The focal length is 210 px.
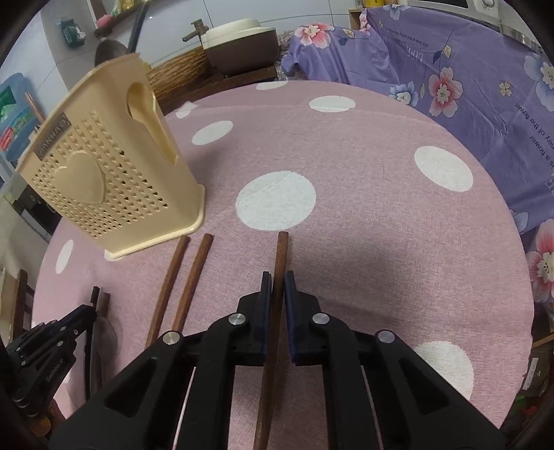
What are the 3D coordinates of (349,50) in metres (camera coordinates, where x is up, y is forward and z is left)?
(0.542, 0.473, -0.229)

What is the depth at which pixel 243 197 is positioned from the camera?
0.191 metres

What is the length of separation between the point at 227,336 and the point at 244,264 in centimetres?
8.5

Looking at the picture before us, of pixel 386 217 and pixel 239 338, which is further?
pixel 386 217

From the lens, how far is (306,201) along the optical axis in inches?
6.77

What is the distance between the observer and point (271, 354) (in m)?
0.108

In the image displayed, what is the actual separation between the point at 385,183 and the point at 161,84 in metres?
0.755

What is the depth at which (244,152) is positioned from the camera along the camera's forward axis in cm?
23.7

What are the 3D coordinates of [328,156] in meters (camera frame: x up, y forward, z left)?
(0.066, 0.200, -0.051)

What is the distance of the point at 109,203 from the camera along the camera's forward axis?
0.437 ft

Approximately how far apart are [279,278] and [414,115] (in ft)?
0.919

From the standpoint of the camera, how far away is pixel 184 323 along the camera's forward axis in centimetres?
13.1

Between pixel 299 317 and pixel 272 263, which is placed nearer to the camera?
pixel 299 317

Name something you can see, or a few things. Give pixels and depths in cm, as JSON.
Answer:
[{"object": "single brown wooden chopstick", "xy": [281, 252], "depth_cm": 14.5}]

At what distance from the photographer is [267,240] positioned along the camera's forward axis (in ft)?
0.519

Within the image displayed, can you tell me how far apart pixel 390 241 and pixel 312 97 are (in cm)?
27.3

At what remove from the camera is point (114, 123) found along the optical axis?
0.088 meters

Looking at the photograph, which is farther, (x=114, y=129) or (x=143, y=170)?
(x=143, y=170)
